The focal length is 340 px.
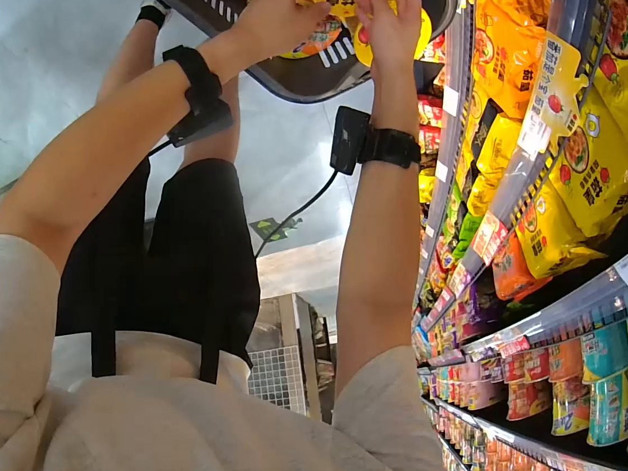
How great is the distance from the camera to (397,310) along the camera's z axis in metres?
0.324

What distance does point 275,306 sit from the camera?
3578 millimetres

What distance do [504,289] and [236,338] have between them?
2.170ft

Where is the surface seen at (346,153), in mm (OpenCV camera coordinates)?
(36, -85, 352)

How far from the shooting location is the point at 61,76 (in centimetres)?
77.5

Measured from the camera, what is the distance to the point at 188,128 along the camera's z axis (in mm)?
305

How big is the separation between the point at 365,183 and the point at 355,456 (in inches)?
10.66

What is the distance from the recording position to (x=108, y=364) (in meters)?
0.335

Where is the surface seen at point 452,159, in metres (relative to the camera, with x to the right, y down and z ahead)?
(0.420, -0.215, 0.947)

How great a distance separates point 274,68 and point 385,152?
38.9cm

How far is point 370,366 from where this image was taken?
11.56 inches

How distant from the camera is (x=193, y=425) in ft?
0.710

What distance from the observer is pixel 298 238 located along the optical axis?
2.300 meters

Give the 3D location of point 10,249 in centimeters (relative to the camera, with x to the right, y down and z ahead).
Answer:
(-18.6, 1.2, 15.0)

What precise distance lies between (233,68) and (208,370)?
1.230ft

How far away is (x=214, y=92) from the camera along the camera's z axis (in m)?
0.276
